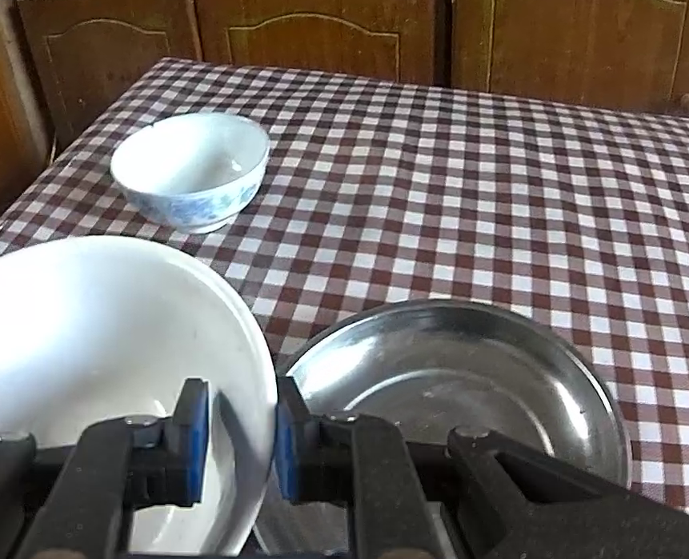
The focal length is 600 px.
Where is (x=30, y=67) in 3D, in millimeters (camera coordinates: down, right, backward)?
(-423, -611, -1006)

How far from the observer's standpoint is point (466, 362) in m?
0.372

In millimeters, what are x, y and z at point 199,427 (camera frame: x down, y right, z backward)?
(29, -27, -109)

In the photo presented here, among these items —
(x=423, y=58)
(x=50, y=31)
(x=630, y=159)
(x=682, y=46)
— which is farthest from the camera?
(x=50, y=31)

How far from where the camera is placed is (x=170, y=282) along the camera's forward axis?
0.527ft

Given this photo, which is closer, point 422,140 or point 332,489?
point 332,489

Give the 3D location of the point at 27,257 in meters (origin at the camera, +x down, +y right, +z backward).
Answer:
(-0.006, -0.100, -0.170)

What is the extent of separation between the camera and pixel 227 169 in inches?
19.76

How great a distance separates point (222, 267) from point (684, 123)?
58.9 centimetres

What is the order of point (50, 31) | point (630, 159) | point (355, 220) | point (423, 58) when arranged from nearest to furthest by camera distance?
1. point (355, 220)
2. point (630, 159)
3. point (423, 58)
4. point (50, 31)

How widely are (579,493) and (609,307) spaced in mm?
382

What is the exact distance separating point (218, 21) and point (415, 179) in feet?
1.620

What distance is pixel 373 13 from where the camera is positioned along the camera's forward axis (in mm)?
773

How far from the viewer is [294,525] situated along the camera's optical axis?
0.285m

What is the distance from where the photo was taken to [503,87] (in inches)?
30.70

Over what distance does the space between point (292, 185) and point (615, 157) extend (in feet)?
1.086

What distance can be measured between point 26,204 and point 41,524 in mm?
524

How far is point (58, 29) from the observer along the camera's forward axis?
2.938ft

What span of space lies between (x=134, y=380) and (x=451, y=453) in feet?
0.373

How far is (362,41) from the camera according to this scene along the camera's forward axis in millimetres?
805

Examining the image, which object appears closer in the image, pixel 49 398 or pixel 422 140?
pixel 49 398

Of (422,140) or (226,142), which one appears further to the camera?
(422,140)

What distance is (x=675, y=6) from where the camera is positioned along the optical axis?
0.626 m
